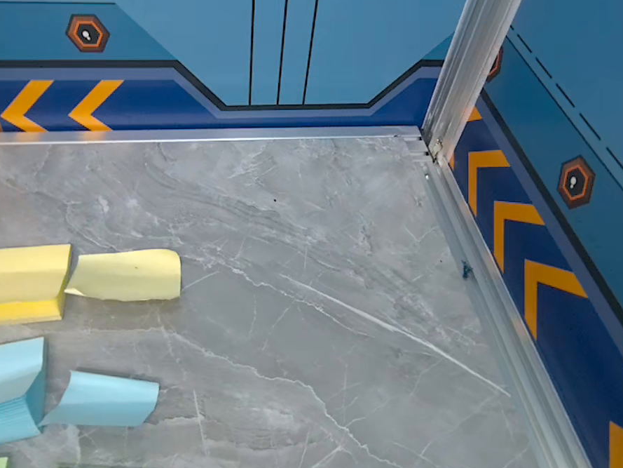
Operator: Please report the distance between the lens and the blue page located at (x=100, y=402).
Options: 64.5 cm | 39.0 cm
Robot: 39.0 cm
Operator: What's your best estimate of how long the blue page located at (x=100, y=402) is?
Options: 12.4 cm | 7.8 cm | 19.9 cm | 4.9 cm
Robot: 7.8 cm
